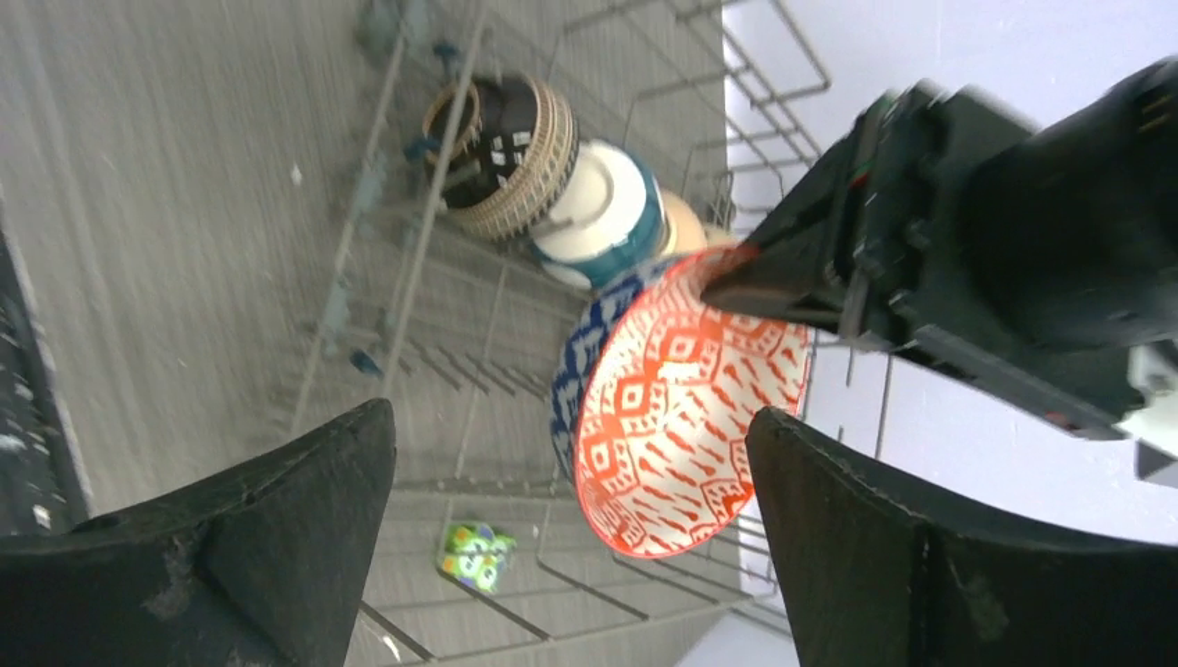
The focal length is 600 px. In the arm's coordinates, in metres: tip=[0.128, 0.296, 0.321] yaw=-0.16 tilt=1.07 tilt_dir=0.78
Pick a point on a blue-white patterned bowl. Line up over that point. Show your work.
Blue-white patterned bowl: at (603, 313)
Where the gripper would land: (195, 342)
Error right in the picture ~ 0.061 m
Error up in the picture ~ 0.022 m
Picture right, in the arm's axes = (cos(yaw), sin(yaw)) = (cos(-0.16), sin(-0.16)) = (0.987, -0.159)
Picture up, in the arm's axes = (-sin(yaw), cos(yaw)) = (0.159, 0.987)
Move = error right * picture right + error up * picture up = 0.061 * (0.987, -0.159) + 0.022 * (0.159, 0.987) = (0.064, 0.012) m
New position = tip + move = (0.128, 0.296) + (0.064, 0.012) = (0.192, 0.308) m
Length of the move = sqrt(0.064**2 + 0.012**2) = 0.065 m
Already lined up (within 0.02 m)? 0.065 >= 0.02, so no
